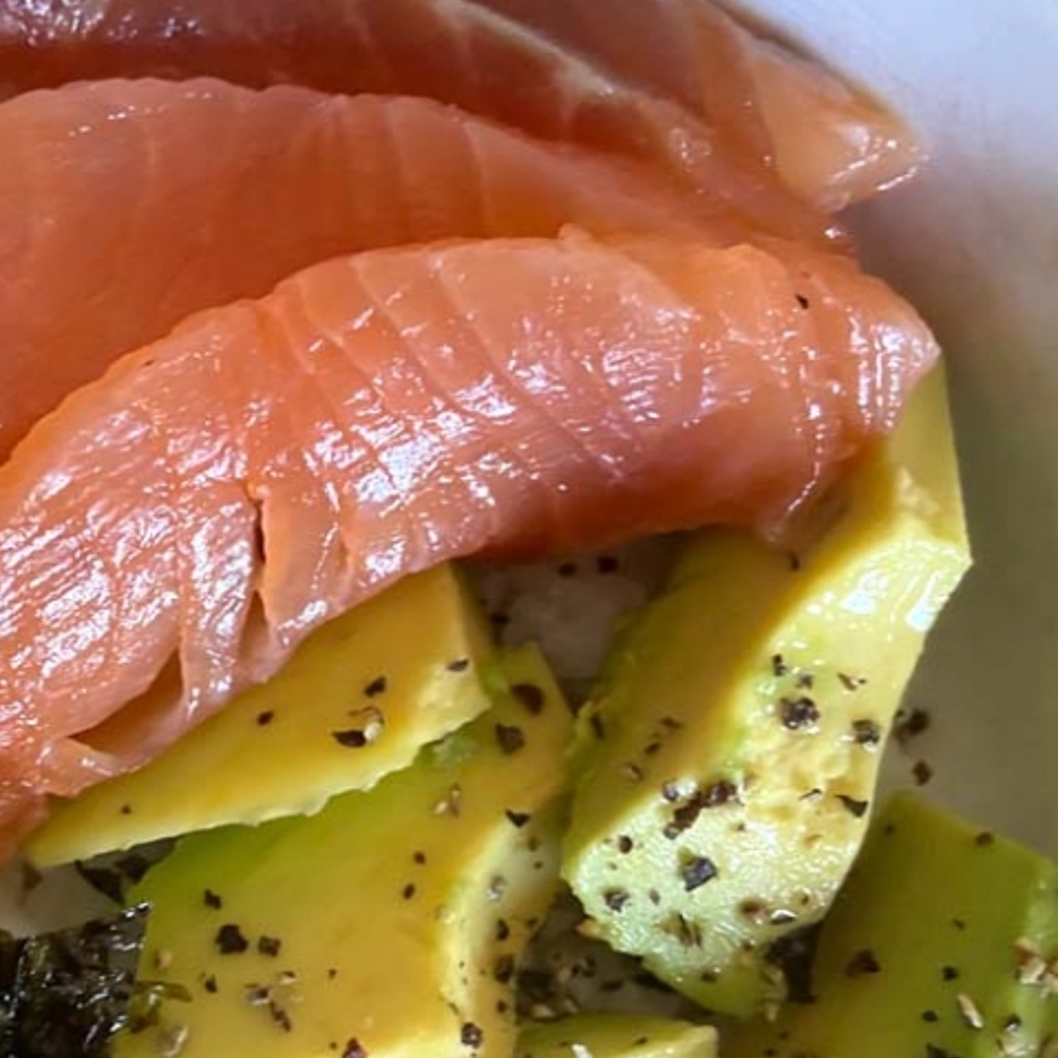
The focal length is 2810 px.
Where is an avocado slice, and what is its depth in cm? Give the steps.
Pixel: (758, 723)
Opposite edges: (637, 955), (939, 378)
Span in the image = √((939 − 637)² + (955 − 378)²) = 651 px
True span ≈ 4.9 cm
Distance = focal length × true span ÷ span in the image = 2810 × 4.9 ÷ 651 = 21.2 cm
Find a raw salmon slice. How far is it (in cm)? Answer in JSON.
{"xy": [334, 495], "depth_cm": 20.5}
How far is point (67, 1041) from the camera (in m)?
0.203
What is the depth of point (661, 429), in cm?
20.9
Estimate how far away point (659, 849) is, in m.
0.208
